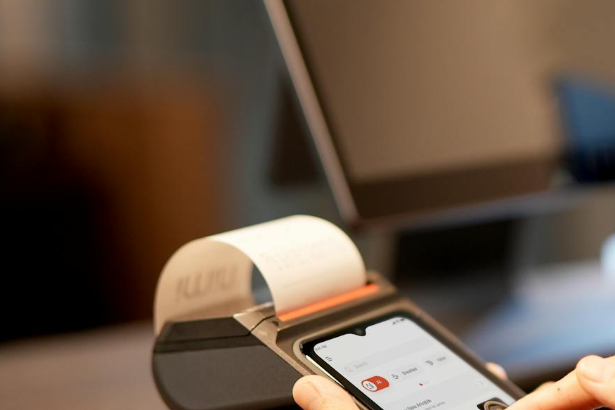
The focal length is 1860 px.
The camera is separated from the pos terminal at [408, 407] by 65.4cm.
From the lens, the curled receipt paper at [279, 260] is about 67.4cm away.
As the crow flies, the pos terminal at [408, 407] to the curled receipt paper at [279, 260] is 7.3cm.
